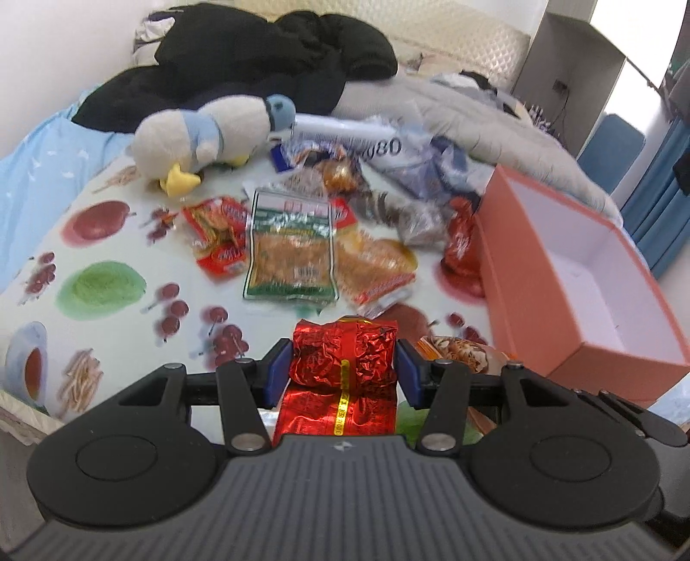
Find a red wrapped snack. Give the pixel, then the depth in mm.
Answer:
[462,242], 434 mm

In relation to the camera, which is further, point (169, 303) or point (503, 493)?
point (169, 303)

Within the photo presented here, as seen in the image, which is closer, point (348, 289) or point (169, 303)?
point (169, 303)

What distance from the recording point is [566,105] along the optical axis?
156.4cm

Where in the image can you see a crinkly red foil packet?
(345, 358)

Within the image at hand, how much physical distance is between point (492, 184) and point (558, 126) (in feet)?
6.201

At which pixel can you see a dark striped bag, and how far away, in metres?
[401,212], 0.449 metres

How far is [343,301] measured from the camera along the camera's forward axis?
341mm

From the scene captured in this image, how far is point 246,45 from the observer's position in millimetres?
531

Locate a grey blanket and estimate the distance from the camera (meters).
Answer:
(496, 125), 0.829 meters

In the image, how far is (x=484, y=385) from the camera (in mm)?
90

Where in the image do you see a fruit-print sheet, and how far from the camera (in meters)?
(108, 242), 0.310 meters

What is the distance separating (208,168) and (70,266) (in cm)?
26.9

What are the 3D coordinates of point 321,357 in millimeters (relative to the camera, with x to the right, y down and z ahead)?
(-10, 37, 134)

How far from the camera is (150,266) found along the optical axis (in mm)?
307

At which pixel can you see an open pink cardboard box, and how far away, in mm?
(531, 294), 298 mm

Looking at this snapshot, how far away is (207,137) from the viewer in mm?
371

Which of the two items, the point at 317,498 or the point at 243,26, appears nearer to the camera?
the point at 317,498

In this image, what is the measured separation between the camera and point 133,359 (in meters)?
0.229

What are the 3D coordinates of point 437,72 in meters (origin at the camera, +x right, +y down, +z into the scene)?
(0.493, -1.064, 1.441)

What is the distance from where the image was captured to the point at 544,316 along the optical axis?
26.6 cm

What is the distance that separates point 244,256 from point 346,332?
0.801 feet

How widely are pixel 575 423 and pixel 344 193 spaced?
423 mm
